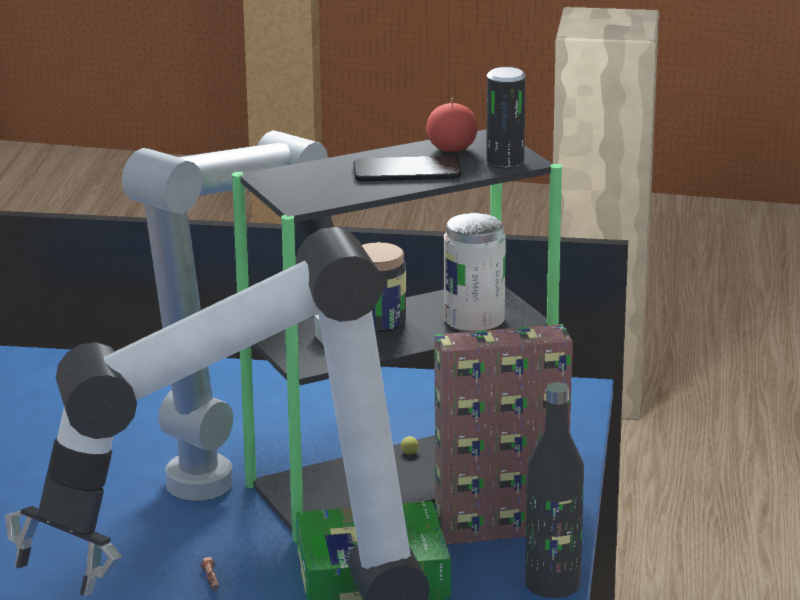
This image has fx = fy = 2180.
Query: Not the length, the width: how wide is the can at column 505, row 117? Use cm.
Result: around 5 cm
Query: how far away is the ball at column 409, row 445 from the camera in this shot
Use cm.
Result: around 328 cm
Query: Give me the longest visible dimension of the can at column 505, row 117. Use cm.
Result: around 14 cm
